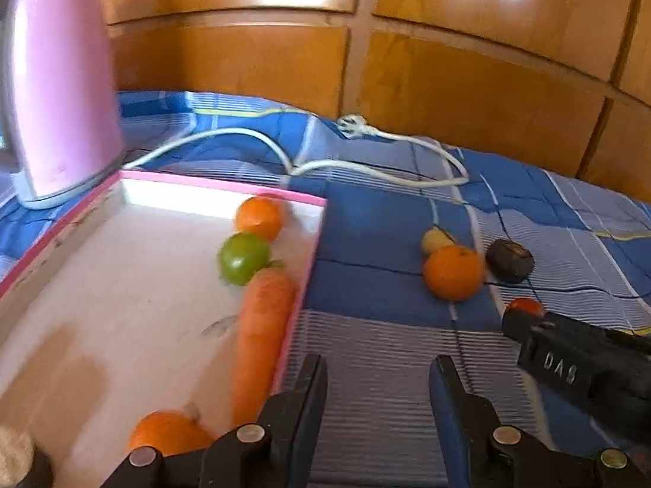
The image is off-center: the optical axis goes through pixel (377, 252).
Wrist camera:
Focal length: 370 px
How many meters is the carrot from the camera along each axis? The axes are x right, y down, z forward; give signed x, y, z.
-0.053, 0.018, 0.172

